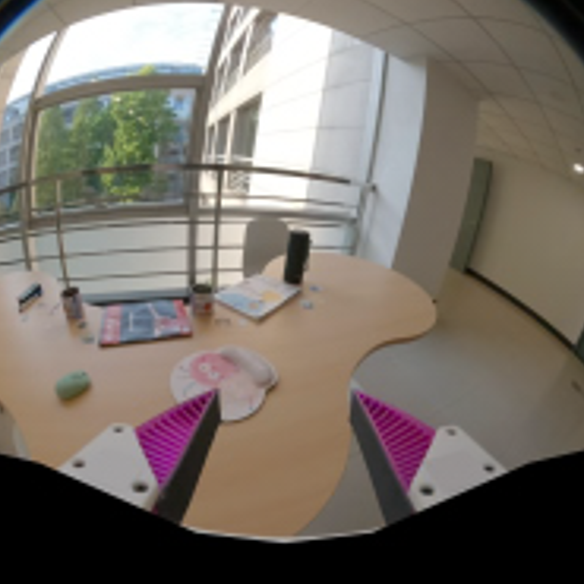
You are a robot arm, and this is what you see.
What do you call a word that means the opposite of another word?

An antonym

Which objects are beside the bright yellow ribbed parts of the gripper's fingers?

The ribbed parts are magenta, not yellow.

distance from camera to the curved wooden table at pixel (310, 351), in feet?

The distance from the camera to the curved wooden table at pixel (310, 351) comes out to 2.5 feet.

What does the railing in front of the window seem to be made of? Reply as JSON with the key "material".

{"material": "metal"}

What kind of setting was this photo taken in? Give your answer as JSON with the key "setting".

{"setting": "an indoor room, like an office, with large windows"}

